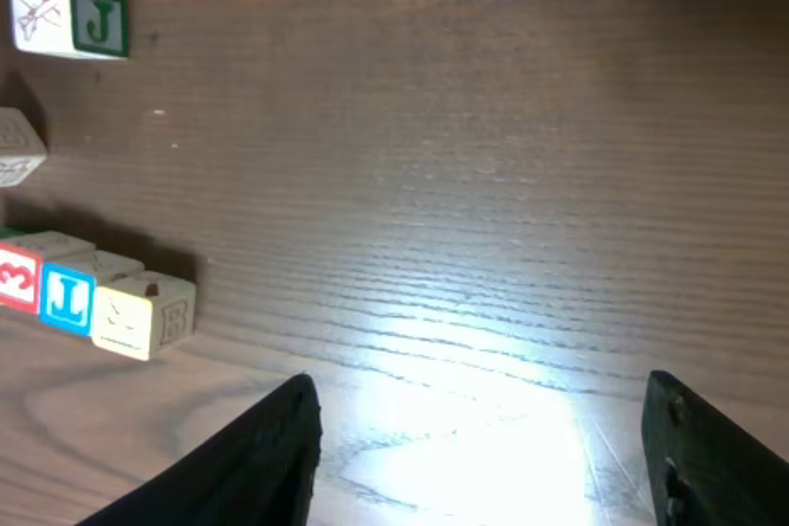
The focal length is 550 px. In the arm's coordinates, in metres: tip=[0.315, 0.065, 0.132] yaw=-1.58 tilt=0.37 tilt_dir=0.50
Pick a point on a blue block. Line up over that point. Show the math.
Blue block: pixel (67, 284)
Going straight down, the gripper lands at: (534, 266)
Offset right in the image ≈ -0.212 m
Offset up in the image ≈ -0.013 m
Image right, in the arm's axes = (cos(yaw), sin(yaw)) = (cos(-1.58), sin(-1.58)) = (-0.009, -1.000)
Image up, in the arm's axes = (-sin(yaw), cos(yaw)) = (1.000, -0.009)
Move = offset right × image right + offset up × image up = -0.212 × (-0.009, -1.000) + (-0.013) × (1.000, -0.009) = (-0.011, 0.212) m
New position = tip + move = (0.315, 0.065) + (-0.011, 0.212) = (0.304, 0.277) m
Length of the move = √((-0.011)² + 0.212²) = 0.212 m
Lined up before moving (within 0.02 m)? 0.212 ≥ 0.02, so no
